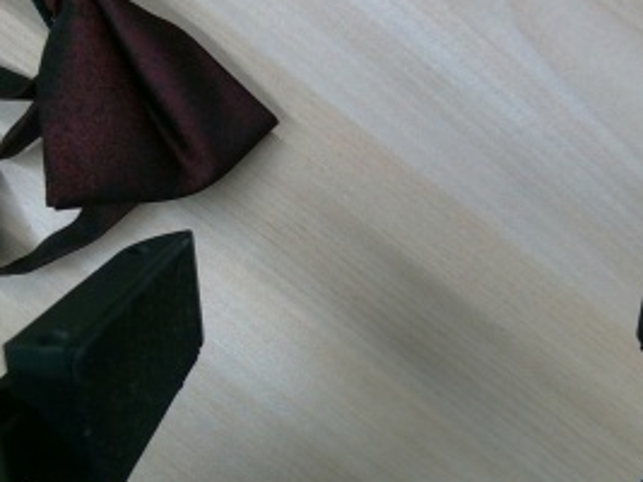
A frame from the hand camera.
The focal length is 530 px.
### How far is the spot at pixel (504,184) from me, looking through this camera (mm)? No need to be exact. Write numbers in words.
One hundred fifty-one millimetres

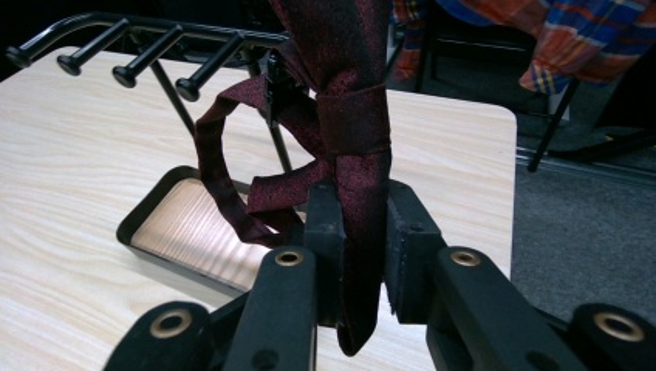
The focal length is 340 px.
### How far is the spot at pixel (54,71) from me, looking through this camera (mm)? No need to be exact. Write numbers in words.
Five hundred seventy-one millimetres

